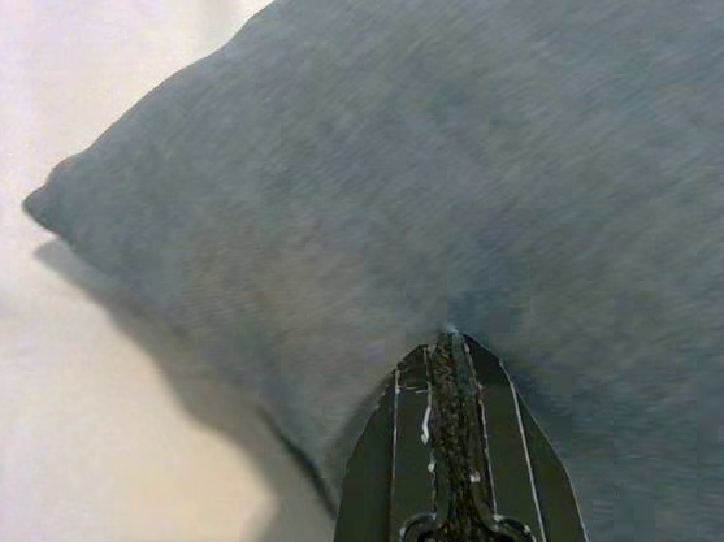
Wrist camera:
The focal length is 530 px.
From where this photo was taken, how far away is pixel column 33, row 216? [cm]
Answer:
18.4 centimeters.
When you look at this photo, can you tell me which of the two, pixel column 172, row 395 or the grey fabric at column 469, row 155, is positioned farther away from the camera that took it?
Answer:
Pixel column 172, row 395.
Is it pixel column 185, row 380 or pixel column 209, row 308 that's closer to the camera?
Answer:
Pixel column 209, row 308.
